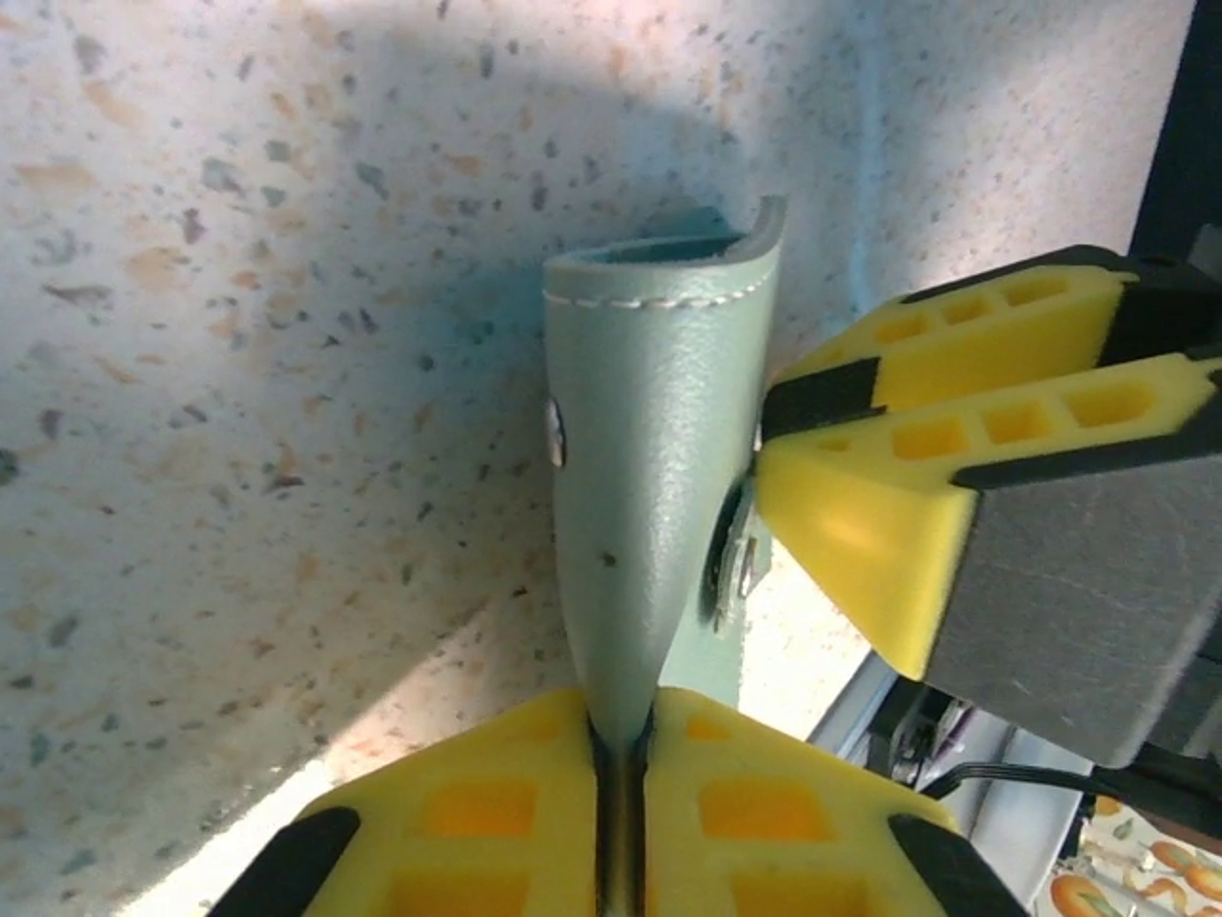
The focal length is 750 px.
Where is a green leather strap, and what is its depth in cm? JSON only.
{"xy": [659, 323], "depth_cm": 7.2}
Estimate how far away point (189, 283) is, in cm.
6.6
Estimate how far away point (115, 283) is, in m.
0.06
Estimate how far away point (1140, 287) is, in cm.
12.2
